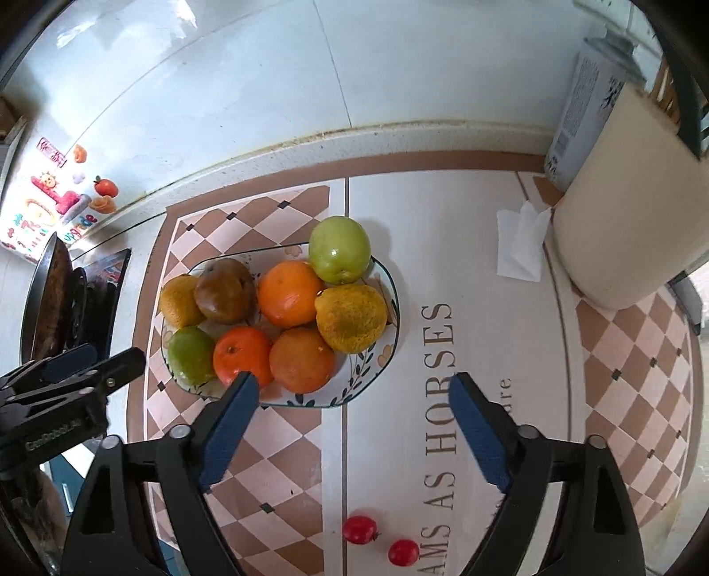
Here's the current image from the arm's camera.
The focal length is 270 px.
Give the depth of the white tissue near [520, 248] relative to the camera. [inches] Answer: It's 9.1in away.
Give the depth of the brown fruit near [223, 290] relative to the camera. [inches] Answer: It's 9.0in away.
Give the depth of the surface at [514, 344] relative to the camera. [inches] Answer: It's 8.8in away.
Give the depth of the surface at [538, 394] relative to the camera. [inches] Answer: It's 8.0in away.
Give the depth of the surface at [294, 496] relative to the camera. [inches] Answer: It's 8.5in away.
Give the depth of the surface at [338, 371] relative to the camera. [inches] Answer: It's 9.4in away.
